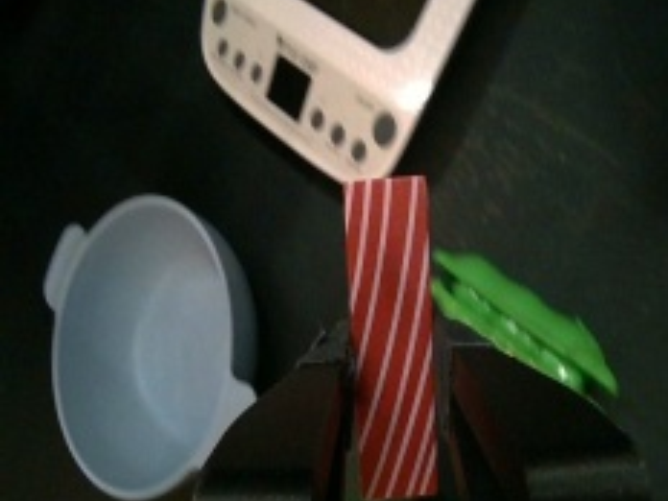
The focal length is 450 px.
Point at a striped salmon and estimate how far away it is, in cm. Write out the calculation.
Pixel: (393, 375)
Endpoints: (352, 340), (433, 336)
Size in pixels = sqrt((433 - 352)^2 + (340 - 336)^2) = 81 px
Actual size ≈ 2.3 cm
Depth = focal length * actual size / size in pixels = 450 * 2.3 / 81 = 12.8 cm
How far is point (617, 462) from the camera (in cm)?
7.3
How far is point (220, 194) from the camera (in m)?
0.309
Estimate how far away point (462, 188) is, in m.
0.264
